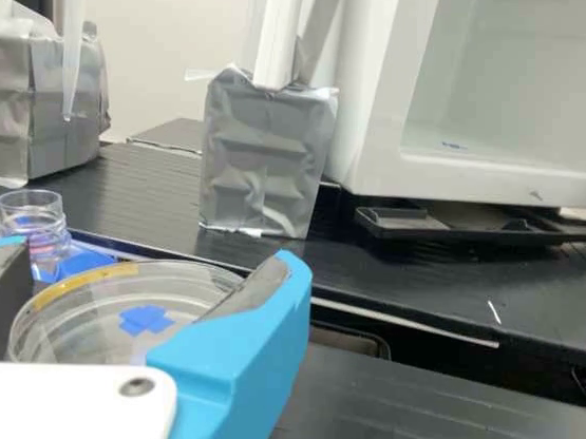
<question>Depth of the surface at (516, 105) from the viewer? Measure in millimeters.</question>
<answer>~583 mm</answer>
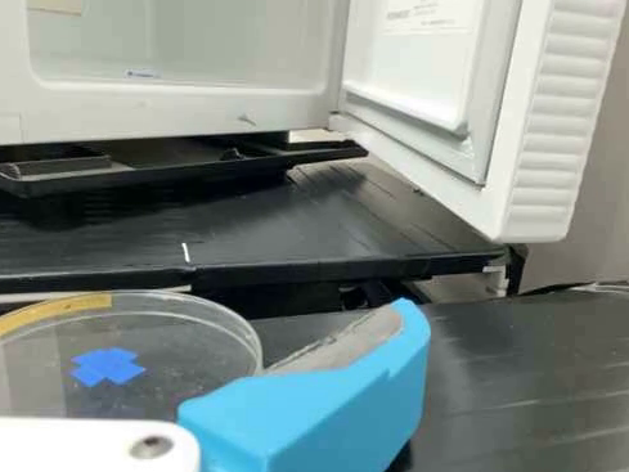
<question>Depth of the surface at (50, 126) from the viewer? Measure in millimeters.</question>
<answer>~346 mm</answer>
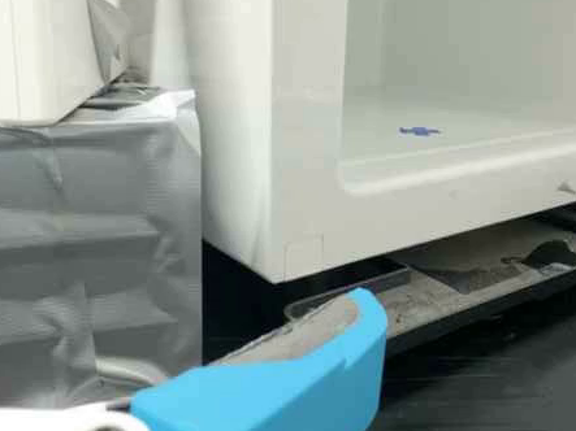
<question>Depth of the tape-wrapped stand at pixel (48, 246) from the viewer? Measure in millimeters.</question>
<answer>~195 mm</answer>
